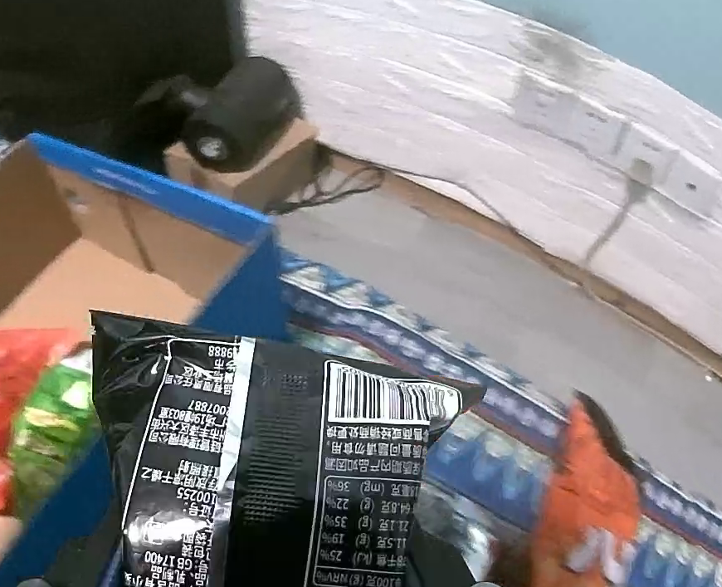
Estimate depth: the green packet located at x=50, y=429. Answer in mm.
Depth: 231 millimeters.
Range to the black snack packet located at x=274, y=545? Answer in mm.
About 81 millimeters.
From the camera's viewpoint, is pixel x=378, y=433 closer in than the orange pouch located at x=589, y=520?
yes
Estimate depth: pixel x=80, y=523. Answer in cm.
18.5 centimeters or so.
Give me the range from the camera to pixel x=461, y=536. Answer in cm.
I'd estimate 26.6 centimeters.
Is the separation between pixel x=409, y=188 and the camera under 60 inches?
yes
